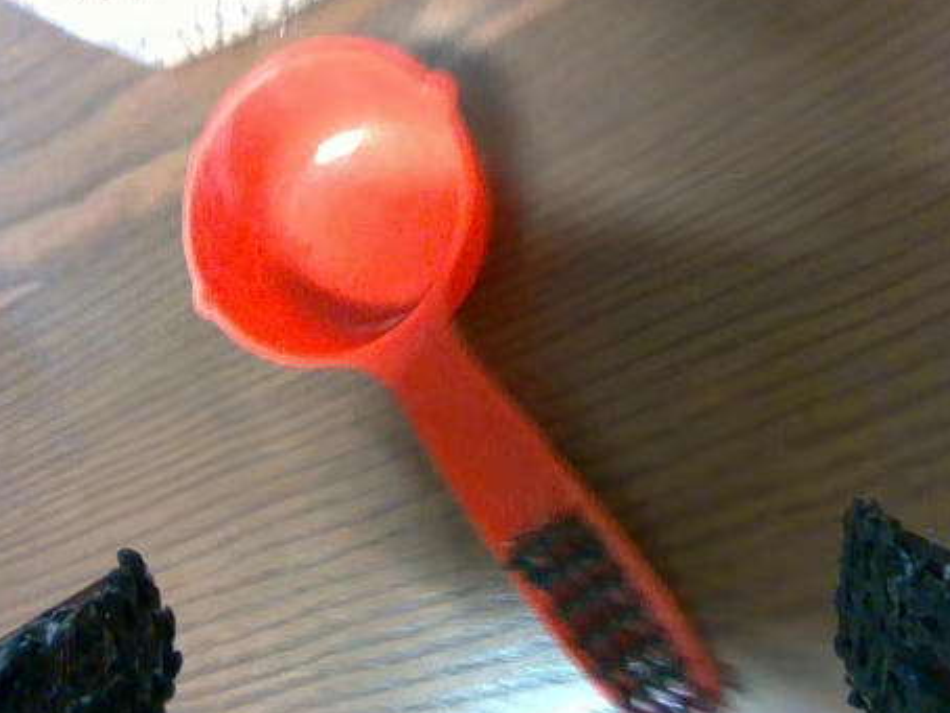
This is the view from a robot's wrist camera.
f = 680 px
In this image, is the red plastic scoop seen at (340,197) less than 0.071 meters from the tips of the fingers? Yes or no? No
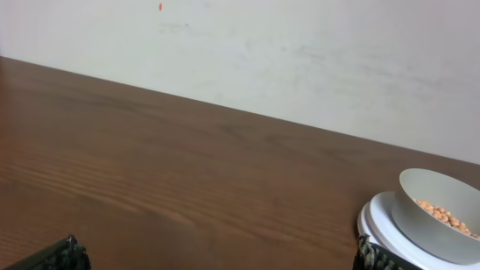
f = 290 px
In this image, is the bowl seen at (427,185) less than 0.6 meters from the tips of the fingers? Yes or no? Yes
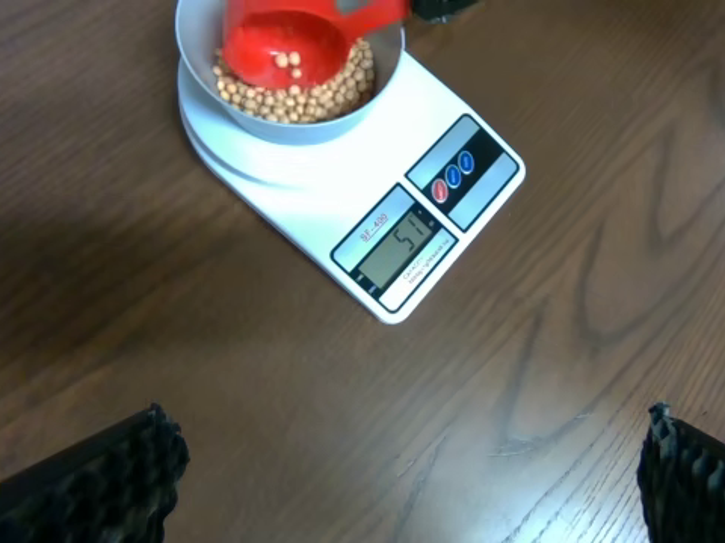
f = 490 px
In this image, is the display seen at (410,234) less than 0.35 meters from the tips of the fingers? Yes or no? Yes
